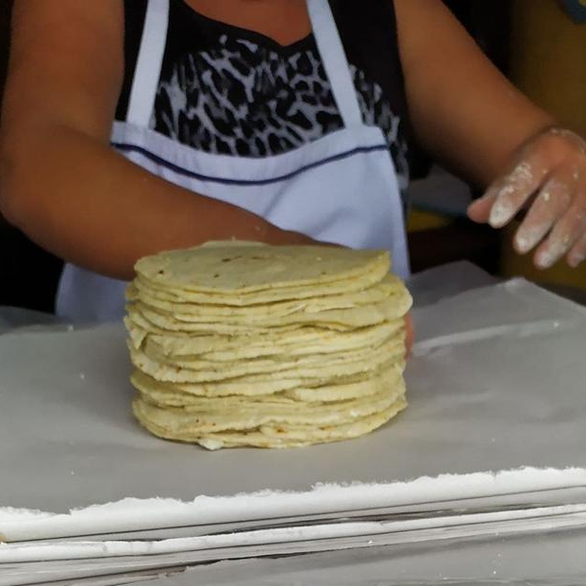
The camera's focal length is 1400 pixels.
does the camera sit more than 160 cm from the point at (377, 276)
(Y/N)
N.
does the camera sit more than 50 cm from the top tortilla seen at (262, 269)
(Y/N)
Y.
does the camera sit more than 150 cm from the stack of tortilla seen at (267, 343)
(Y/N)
N.
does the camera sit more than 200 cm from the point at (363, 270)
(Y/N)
N.
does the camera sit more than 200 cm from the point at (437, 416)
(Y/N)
N.
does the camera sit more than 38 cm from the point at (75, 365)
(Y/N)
Y.
